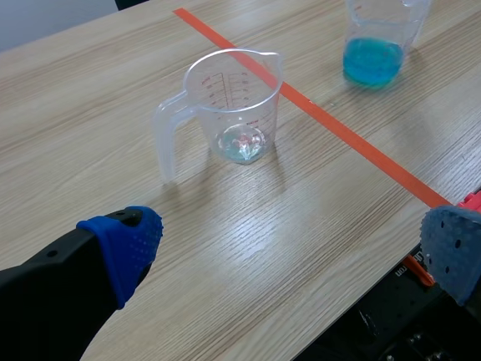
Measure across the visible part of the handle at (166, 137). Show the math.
Physical span: about 7.5 cm
Opposite edges: (158, 163), (182, 92)
Span in the image = sqrt((182 - 158)^2 + (163 - 92)^2) = 75 px
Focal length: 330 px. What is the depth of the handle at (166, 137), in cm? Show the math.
Depth = focal length * physical span / span in the image = 330 * 7.5 / 75 = 33.0 cm
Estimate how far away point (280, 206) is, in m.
0.331
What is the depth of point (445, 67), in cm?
45.1
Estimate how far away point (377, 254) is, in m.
0.300
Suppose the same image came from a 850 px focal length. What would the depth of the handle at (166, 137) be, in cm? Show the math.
Depth = focal length * physical span / span in the image = 850 * 7.5 / 75 = 85.0 cm
